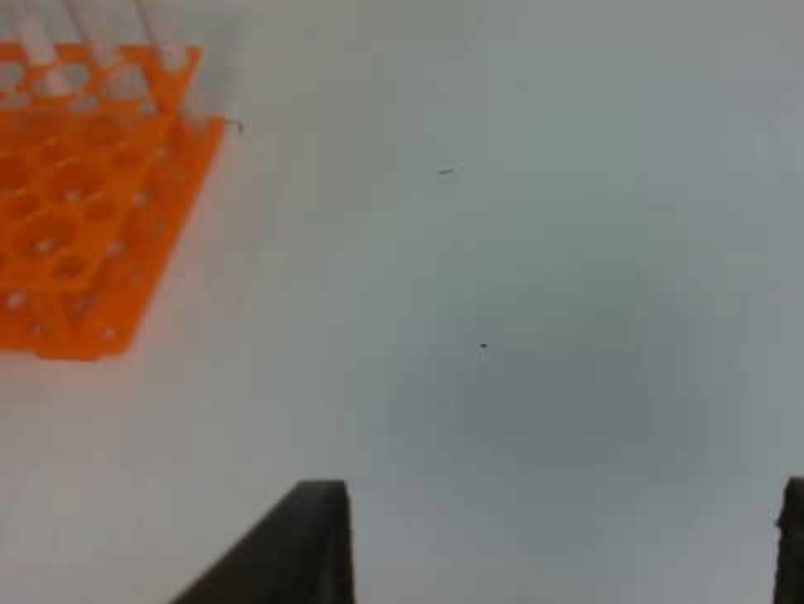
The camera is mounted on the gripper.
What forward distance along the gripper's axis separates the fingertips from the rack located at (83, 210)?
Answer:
About 329 millimetres.
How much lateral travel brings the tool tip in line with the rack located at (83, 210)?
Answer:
Left: 188 millimetres.
